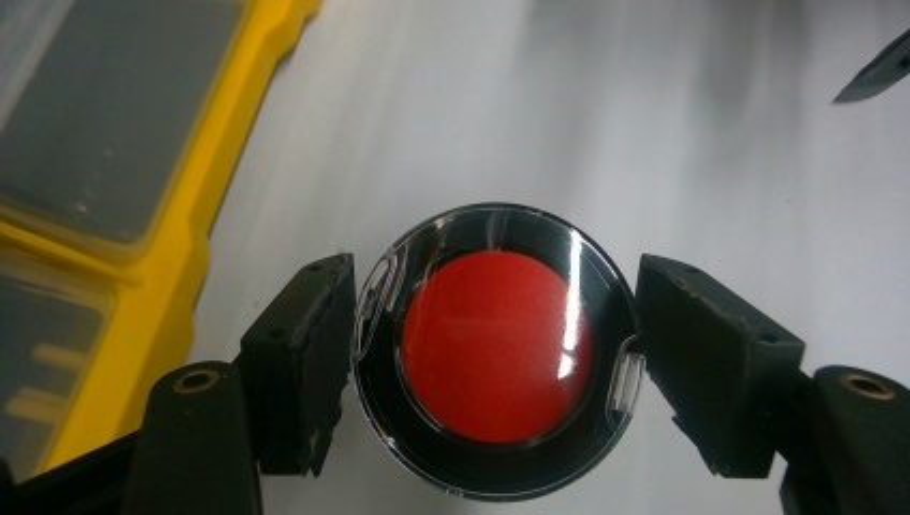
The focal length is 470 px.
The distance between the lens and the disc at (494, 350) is 8 cm.
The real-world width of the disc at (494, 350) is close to 3 cm.
